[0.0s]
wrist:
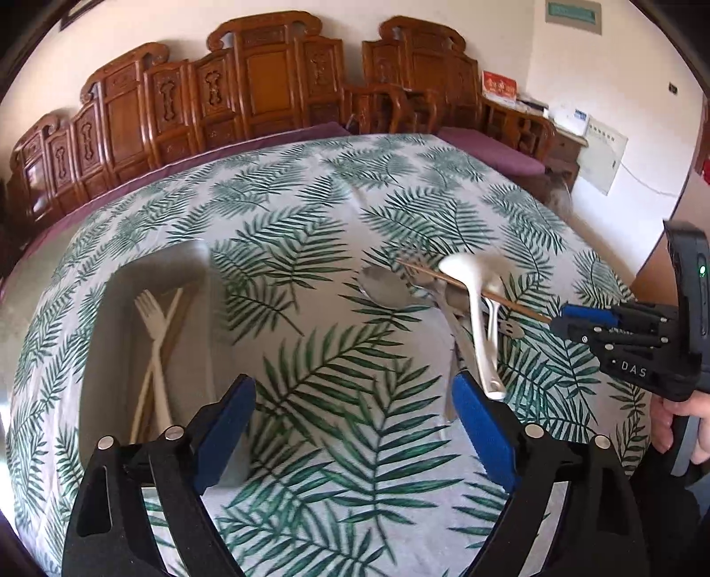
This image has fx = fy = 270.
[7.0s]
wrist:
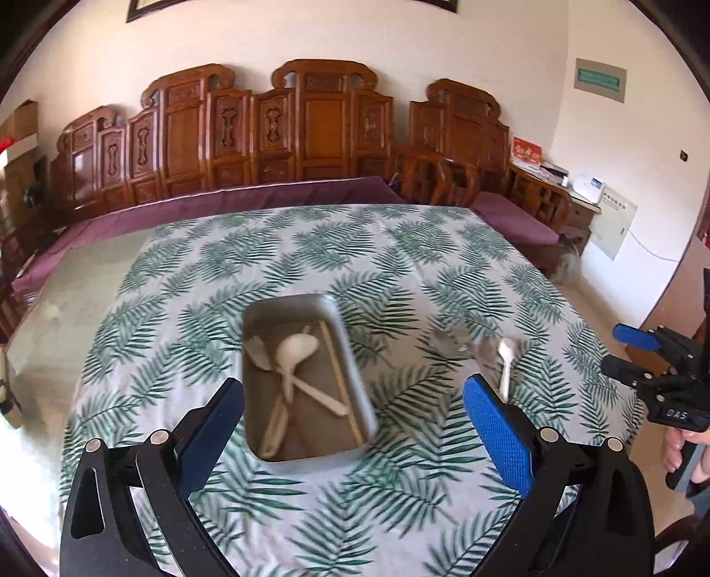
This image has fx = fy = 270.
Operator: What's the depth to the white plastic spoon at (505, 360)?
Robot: 346 mm or so.
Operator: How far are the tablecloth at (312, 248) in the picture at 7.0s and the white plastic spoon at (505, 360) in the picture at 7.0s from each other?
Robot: My estimate is 410 mm.
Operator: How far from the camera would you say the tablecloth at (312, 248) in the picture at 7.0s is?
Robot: Close to 541 mm.
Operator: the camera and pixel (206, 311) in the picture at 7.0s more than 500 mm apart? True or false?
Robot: False.
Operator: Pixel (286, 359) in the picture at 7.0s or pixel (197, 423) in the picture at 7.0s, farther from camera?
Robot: Looks like pixel (286, 359) in the picture at 7.0s.
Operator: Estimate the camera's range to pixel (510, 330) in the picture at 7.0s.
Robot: About 411 mm.
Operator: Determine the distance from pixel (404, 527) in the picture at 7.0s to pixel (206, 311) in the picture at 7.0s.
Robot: My estimate is 396 mm.
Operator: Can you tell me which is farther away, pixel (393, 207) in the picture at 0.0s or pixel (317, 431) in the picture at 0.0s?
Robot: Pixel (393, 207) in the picture at 0.0s is further away.
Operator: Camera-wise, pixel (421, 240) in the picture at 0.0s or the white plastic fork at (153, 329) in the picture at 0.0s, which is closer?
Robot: The white plastic fork at (153, 329) in the picture at 0.0s, I think.
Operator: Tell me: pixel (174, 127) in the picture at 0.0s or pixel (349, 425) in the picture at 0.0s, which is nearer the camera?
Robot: Pixel (349, 425) in the picture at 0.0s.
